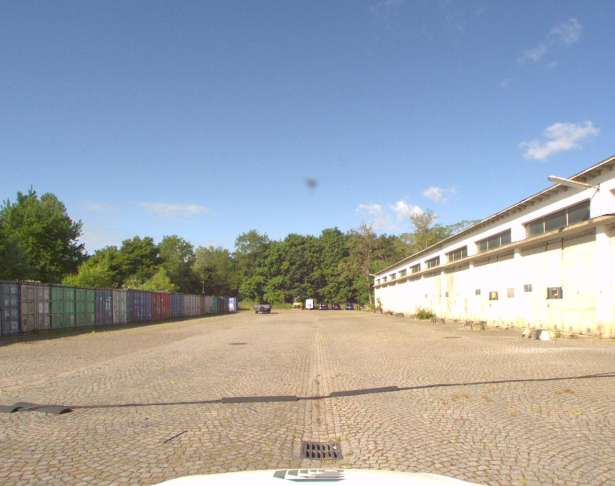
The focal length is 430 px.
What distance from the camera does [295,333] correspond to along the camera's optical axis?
21641 mm

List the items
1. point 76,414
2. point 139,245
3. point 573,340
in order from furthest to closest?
1. point 139,245
2. point 573,340
3. point 76,414

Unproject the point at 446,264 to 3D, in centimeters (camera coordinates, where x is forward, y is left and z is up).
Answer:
(3051, -975, -162)

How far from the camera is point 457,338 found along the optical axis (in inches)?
607

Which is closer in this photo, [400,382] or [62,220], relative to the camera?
[400,382]

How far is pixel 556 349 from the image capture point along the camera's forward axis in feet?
37.1

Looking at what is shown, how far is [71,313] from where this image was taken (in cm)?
2461

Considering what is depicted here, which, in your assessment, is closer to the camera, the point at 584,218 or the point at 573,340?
the point at 573,340

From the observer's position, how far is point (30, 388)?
316 inches

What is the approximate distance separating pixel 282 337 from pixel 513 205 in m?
12.1

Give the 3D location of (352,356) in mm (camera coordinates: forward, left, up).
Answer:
(11925, -1273, -3185)

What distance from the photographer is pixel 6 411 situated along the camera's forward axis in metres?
6.01

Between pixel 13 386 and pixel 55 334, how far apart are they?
1533 cm

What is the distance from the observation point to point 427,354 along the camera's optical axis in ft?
37.8

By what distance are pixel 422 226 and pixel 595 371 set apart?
6662cm

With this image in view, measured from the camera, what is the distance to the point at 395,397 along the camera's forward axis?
21.6 ft

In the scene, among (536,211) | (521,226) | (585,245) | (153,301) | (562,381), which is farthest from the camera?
(153,301)

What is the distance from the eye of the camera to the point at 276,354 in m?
12.6

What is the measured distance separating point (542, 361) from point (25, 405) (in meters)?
9.99

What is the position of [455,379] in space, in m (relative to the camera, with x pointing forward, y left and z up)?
(7.78, -2.74, -2.51)

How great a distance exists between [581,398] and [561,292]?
12.7 metres

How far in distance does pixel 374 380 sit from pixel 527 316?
14446 millimetres

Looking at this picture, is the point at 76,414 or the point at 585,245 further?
the point at 585,245
